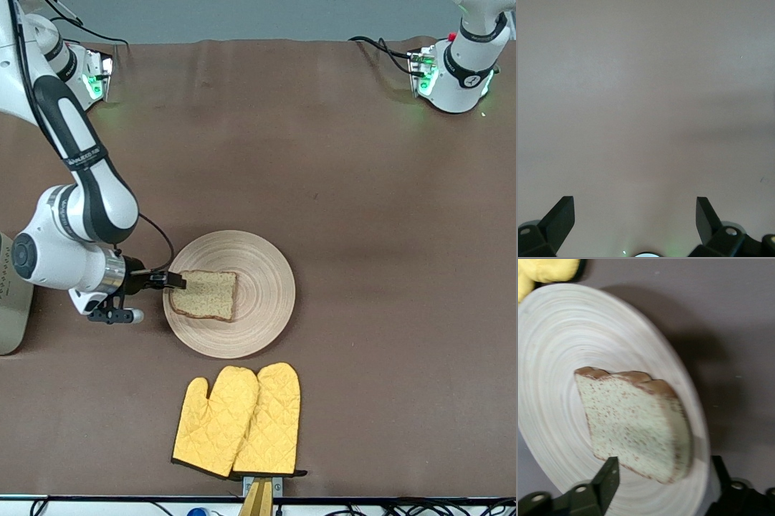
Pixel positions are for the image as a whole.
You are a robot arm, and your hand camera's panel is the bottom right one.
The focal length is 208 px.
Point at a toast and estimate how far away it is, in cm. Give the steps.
Position in the image: (632, 420)
Edges: (624, 372), (651, 478)
Size in the image = √((651 − 624)² + (478 − 372)²) = 109 px
Real size ≈ 11.2 cm
Distance = focal length × real size / size in the image = 208 × 11.2 / 109 = 21.4 cm
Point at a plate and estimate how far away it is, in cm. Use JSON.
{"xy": [548, 340], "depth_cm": 24.0}
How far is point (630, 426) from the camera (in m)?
0.21
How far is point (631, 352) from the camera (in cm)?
19.3
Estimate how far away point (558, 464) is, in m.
0.31
